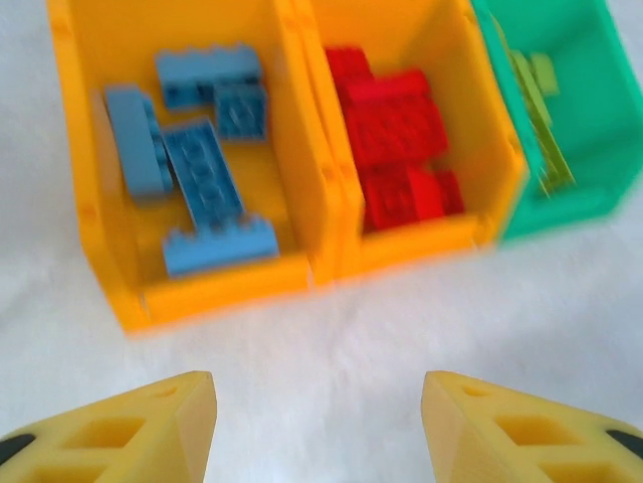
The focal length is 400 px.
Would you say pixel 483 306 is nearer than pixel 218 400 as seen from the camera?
No

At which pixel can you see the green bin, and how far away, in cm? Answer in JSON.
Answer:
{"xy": [593, 132], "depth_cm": 30.5}

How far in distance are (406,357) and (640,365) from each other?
0.219 m

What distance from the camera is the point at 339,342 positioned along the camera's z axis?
26.7cm

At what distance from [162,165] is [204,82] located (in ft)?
0.197

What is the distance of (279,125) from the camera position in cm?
24.5

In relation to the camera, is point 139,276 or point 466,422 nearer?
point 466,422

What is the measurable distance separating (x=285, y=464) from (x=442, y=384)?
201 mm

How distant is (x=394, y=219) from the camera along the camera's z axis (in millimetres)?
254

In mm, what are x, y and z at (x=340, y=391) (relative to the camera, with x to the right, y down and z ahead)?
(16, 99, 261)

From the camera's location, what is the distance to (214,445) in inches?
9.27

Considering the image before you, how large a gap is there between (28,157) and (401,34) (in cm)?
26.3

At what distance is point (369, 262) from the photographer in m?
0.237

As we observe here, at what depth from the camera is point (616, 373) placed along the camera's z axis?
0.323 m

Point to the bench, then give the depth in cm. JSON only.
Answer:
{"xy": [332, 333], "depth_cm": 26.7}

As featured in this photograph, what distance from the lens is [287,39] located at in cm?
21.1

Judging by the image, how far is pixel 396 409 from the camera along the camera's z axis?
10.58 inches

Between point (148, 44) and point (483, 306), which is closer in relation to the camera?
point (148, 44)

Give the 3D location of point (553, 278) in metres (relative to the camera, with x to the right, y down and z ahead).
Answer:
(0.197, 0.029, 0.325)
